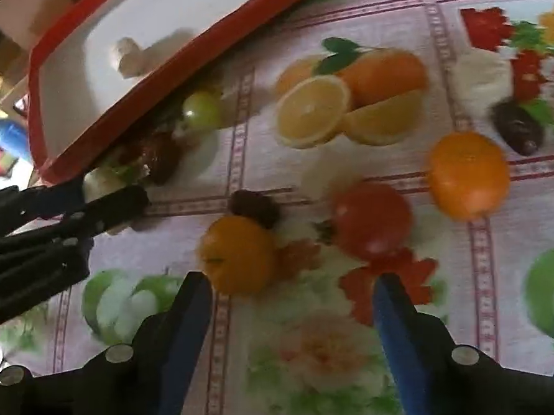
With the camera looking straight north, which compass direction, west or east, leads from the tomato near (372, 218) toward the orange near (469, 176)?
Answer: east
If the camera photo were rotated 180 degrees, which side of the orange near (469, 176) would the tomato near (372, 218) appear on: right or left?
Answer: right
